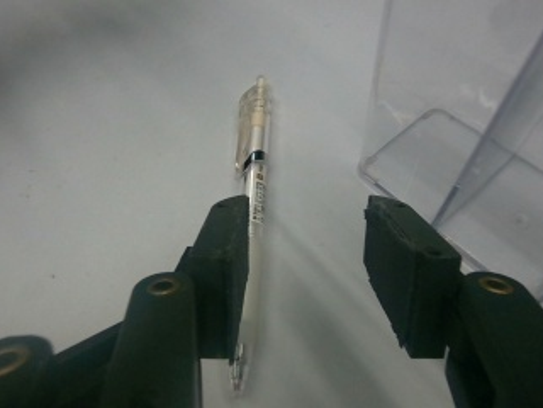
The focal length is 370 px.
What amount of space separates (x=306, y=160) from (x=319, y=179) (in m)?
0.01

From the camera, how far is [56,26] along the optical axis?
25.6 centimetres

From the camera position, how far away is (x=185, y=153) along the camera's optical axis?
181mm

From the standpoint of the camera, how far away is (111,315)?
0.461 ft

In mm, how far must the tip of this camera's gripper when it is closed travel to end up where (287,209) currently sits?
46

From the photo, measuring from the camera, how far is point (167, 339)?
0.186 feet

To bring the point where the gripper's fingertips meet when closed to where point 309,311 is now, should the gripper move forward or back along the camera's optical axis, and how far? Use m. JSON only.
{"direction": "forward", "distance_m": 0.022}

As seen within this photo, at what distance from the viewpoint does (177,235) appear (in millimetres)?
157

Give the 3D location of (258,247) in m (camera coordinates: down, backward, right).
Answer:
(0.018, -0.149, -0.005)

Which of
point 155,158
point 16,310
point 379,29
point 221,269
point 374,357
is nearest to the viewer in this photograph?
point 221,269

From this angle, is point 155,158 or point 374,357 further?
point 155,158

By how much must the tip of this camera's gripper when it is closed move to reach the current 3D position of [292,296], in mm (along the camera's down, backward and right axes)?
(28, -25, -2)

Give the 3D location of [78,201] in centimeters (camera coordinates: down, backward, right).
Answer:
(-0.1, -17.1, -8.9)

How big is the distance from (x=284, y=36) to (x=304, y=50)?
1.9cm

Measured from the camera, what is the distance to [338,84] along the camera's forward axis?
19.7cm

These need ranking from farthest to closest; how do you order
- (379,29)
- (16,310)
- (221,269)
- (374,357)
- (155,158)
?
(379,29) → (155,158) → (16,310) → (374,357) → (221,269)

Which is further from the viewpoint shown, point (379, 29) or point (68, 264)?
point (379, 29)

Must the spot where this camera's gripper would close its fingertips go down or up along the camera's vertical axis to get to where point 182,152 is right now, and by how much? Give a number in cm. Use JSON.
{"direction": "up", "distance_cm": 3.2}

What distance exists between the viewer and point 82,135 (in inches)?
7.68

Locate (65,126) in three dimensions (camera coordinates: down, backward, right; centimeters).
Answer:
(-4.2, -20.0, -11.1)

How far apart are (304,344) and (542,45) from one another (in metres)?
0.20

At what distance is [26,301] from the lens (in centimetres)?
14.7

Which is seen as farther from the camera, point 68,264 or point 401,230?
point 68,264

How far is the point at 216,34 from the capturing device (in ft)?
0.76

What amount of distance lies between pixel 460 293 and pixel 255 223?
9.6cm

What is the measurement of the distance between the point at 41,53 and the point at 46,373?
0.819 feet

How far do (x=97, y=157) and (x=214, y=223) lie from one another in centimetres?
12.6
